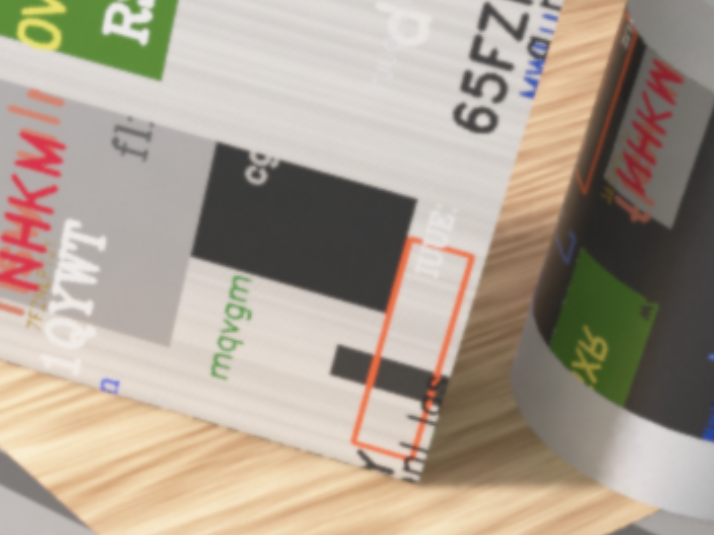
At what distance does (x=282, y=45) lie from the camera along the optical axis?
0.361 meters

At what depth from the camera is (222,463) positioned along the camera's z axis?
38.8 cm

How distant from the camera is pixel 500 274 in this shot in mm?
458

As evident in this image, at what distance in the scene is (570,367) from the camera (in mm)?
406

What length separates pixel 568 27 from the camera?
0.560 m

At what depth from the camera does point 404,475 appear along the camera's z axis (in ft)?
1.291

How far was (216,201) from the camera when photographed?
14.79 inches

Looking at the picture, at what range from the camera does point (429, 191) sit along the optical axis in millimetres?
369
